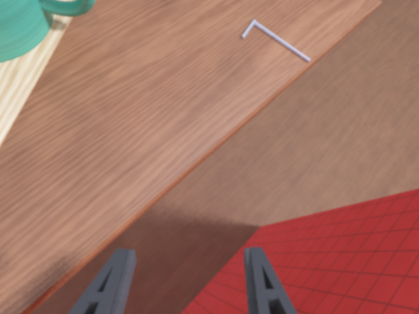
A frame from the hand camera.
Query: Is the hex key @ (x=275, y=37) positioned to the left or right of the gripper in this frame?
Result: right
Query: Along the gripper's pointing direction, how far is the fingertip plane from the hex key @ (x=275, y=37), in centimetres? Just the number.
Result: 22.2
